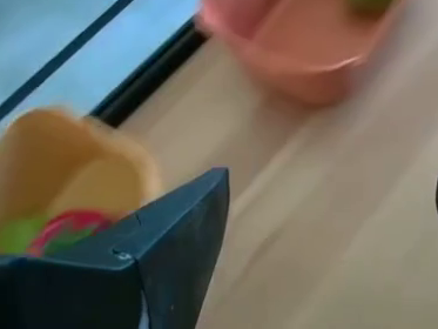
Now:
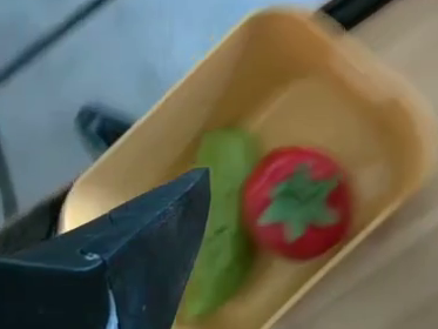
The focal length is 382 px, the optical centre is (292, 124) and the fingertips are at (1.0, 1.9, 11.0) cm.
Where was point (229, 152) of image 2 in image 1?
[22, 233]
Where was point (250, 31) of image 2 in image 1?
[22, 127]
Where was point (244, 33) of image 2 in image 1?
[17, 129]
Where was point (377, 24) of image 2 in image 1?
[140, 114]
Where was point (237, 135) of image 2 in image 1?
[34, 219]
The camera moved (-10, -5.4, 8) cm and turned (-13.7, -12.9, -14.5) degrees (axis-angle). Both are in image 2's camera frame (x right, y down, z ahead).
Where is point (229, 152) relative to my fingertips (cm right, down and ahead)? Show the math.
Match in image 1: (22, 233)
Lens distortion: small
With the camera's turn undone = (22, 233) rotated by (13.7, 12.9, 14.5) degrees = (133, 81)
Parallax in x = 133 - 229 = -96 px
Pixels from centre = 133 - 292 = -159 px
Depth = (focal length * move right - pixels from centre * move ahead) / parallax = (382 * (-10) - (-159) * 8) / (-96) = (-3820 - (-1272)) / (-96) = -2548 / (-96) = 26.5 cm
Right of the camera = (x - centre x) * depth / focal length = (229 - 292) * 26.5 / 382 = -4.4 cm
Down from the camera = (y - centre y) * depth / focal length = (152 - 124) * 26.5 / 382 = 1.9 cm
Offset = (right, down, depth) - fingertips = (-4.4, 1.9, 26.5) - (1.0, 1.9, 11.0) = (-5.4, 0.0, 15.5) cm
Between the fingers? no
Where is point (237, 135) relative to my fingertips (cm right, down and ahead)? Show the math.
Match in image 1: (34, 219)
Lens distortion: small
With the camera's turn undone = (34, 219) rotated by (13.7, 12.9, 14.5) degrees = (143, 72)
Parallax in x = 143 - 237 = -94 px
Pixels from centre = 143 - 292 = -149 px
Depth = (focal length * move right - pixels from centre * move ahead) / parallax = (382 * (-10) - (-149) * 8) / (-94) = (-3820 - (-1192)) / (-94) = -2628 / (-94) = 28.0 cm
Right of the camera = (x - centre x) * depth / focal length = (237 - 292) * 28.0 / 382 = -4.0 cm
Down from the camera = (y - centre y) * depth / focal length = (135 - 124) * 28.0 / 382 = 0.8 cm
Offset = (right, down, depth) - fingertips = (-4.0, 0.8, 28.0) - (1.0, 1.9, 11.0) = (-5.0, -1.1, 17.0) cm
Between the fingers? no
